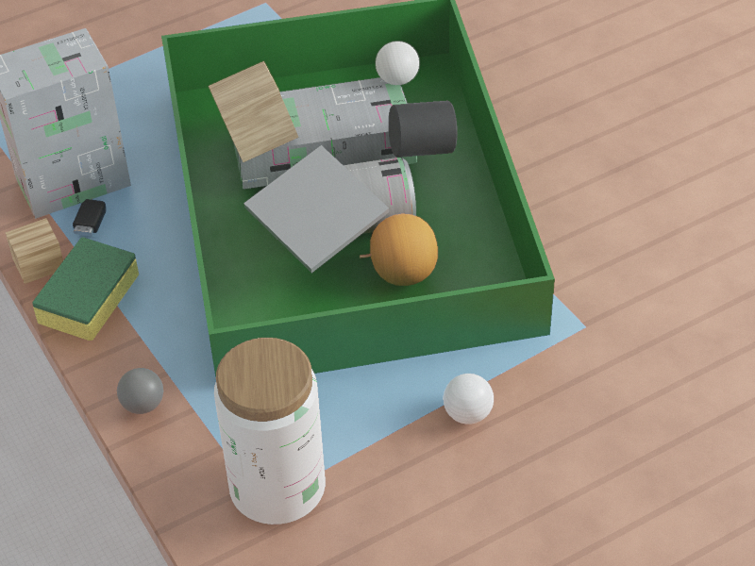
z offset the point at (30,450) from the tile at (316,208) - 100 cm
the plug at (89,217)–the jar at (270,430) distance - 42 cm
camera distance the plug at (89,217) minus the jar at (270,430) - 32 cm
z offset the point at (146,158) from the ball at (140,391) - 24 cm
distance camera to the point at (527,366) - 143 cm
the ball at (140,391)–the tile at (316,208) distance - 23 cm
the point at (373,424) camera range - 139 cm
